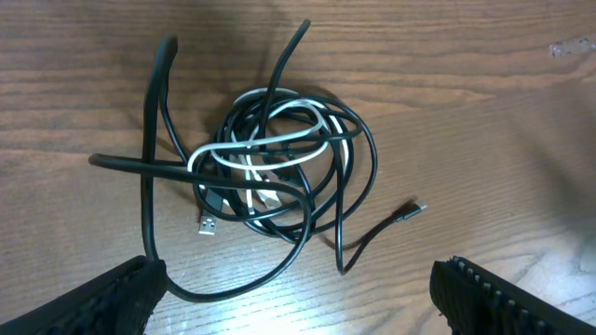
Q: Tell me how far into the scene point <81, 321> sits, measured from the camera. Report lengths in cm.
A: 6.0
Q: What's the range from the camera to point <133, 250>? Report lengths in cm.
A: 22.0
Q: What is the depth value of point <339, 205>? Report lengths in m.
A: 0.218
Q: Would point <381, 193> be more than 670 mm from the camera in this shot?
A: no
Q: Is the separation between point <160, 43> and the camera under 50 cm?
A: yes
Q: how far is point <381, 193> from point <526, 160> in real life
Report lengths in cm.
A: 19.0
